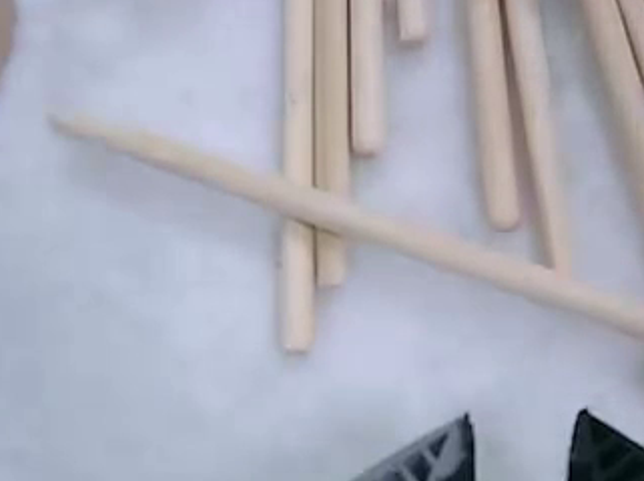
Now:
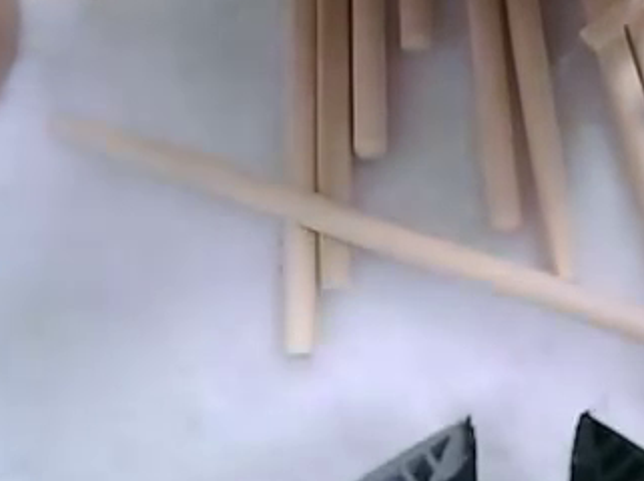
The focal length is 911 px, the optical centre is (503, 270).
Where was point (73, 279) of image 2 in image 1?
[70, 276]
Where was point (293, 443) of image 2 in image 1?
[292, 440]
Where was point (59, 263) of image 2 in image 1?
[56, 260]
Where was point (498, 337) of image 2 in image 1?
[496, 334]
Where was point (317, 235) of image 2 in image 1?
[315, 230]
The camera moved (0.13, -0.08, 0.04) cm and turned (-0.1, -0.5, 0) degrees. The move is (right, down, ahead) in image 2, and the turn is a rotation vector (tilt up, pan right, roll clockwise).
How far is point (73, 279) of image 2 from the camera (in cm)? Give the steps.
Match in image 1: (70, 276)
Lens distortion: small
With the camera's turn undone = (70, 276) rotated by (0.1, 0.5, 0) degrees = (80, 274)
Shift in x = 80 − 73 = 7 px, too small to triangulate
Depth ≈ 18.7 cm
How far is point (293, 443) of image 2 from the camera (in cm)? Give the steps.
Match in image 1: (292, 440)
Lens distortion: small
With the camera's turn undone = (292, 440) rotated by (0.1, 0.5, 0) degrees = (300, 438)
Shift in x = 300 − 293 = 7 px, too small to triangulate
Depth ≈ 17.9 cm
